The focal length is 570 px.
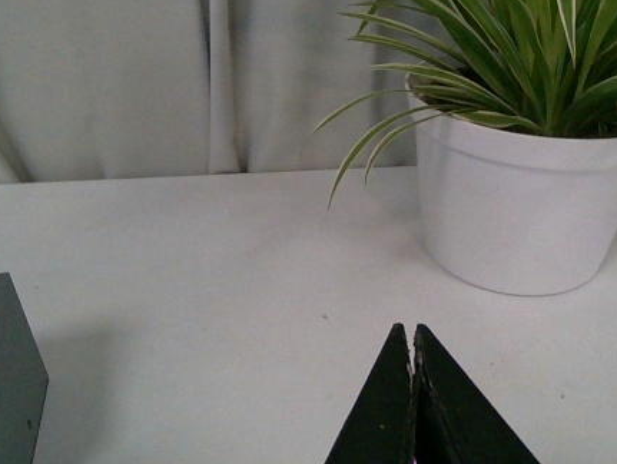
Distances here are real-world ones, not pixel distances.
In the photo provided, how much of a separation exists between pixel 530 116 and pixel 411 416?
1.129 feet

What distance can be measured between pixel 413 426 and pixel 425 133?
12.46 inches

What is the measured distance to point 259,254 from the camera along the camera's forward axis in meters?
0.461

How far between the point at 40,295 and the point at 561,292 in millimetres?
377

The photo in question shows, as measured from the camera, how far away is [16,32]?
48.3 cm

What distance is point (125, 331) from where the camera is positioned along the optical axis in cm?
39.2

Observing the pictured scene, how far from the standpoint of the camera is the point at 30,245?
1.588 ft

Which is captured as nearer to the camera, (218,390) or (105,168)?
(218,390)

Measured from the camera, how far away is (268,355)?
36.6cm

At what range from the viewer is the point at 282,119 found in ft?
1.792

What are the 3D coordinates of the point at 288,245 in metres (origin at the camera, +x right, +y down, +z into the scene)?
(-0.016, 0.011, 0.469)

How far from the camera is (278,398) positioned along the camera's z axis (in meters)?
0.337

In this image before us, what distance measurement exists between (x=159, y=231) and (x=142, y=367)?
158mm

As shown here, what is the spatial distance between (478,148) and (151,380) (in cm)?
24.2

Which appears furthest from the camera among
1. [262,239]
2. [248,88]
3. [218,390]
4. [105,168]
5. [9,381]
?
[105,168]

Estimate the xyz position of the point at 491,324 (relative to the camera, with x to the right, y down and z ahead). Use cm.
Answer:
(12.4, 6.3, 38.1)

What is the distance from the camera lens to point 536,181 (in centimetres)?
33.3

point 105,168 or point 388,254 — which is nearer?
point 388,254

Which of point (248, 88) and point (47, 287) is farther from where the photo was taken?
point (248, 88)

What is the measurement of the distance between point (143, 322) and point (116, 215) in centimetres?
15.4

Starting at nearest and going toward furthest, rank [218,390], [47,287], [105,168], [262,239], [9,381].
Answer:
[9,381] → [218,390] → [47,287] → [262,239] → [105,168]

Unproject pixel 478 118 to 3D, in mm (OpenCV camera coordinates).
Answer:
(102, -68, 332)

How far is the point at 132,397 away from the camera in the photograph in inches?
13.56
